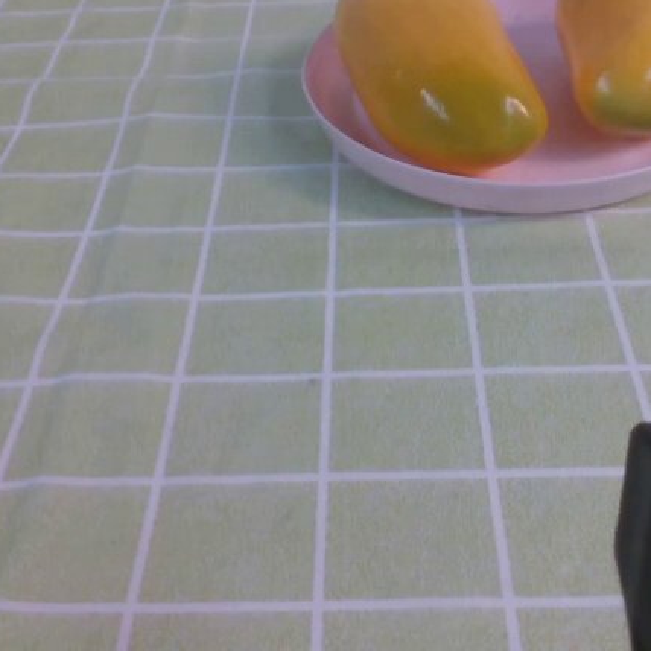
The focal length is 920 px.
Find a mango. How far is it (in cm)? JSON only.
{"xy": [435, 69], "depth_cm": 33.8}
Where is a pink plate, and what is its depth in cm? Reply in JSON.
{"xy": [581, 168], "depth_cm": 36.8}
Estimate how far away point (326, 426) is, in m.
0.279
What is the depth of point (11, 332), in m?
0.321
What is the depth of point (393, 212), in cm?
35.7
